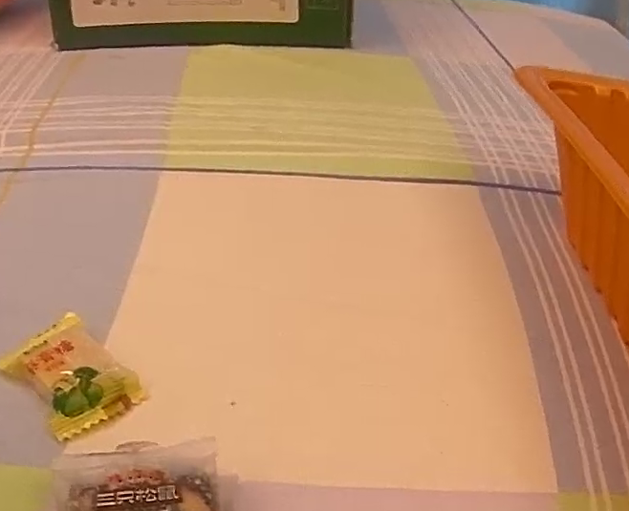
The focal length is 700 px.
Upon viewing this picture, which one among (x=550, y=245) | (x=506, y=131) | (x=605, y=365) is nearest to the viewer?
(x=605, y=365)

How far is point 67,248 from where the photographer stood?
276 millimetres

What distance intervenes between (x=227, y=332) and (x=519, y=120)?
0.249m

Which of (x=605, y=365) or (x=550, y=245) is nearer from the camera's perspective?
(x=605, y=365)

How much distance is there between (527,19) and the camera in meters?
0.622

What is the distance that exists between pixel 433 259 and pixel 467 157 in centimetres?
9.8

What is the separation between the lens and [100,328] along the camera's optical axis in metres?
0.238

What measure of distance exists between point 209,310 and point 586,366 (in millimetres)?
136

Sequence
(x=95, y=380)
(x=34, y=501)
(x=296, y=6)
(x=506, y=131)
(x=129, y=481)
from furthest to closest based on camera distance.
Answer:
(x=296, y=6) > (x=506, y=131) > (x=95, y=380) > (x=34, y=501) > (x=129, y=481)

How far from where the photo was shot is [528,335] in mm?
254

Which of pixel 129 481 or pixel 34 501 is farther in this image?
pixel 34 501

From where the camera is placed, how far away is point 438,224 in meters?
0.307

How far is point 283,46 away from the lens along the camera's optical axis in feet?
1.573

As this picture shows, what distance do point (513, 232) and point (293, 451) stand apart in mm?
159

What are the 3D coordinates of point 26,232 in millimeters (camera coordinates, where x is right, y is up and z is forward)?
(-119, 12, 284)

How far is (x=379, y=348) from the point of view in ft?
0.791

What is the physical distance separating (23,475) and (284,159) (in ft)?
0.669

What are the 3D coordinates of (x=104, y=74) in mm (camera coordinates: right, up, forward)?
(-124, 116, 428)

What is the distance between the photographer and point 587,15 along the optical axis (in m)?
0.698

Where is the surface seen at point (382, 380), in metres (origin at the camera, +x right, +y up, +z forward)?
(0.022, -0.039, 0.227)

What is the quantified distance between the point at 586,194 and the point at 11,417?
22.1cm

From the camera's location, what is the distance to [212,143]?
353mm

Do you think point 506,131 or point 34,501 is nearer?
point 34,501
